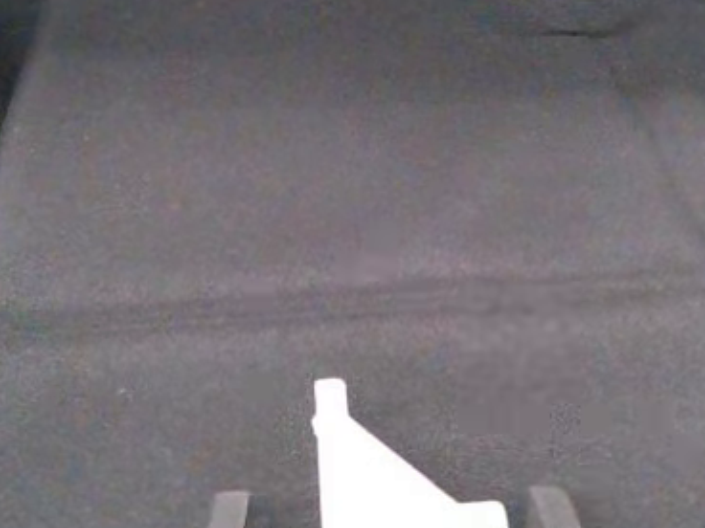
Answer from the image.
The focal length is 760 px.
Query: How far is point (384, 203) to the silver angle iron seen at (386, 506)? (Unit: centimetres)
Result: About 12.0 cm
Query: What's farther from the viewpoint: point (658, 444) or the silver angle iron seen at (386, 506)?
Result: Point (658, 444)
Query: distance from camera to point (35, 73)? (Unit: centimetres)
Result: About 30.1 cm
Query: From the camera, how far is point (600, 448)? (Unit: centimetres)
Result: About 20.9 cm
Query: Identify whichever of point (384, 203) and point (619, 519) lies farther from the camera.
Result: Point (384, 203)
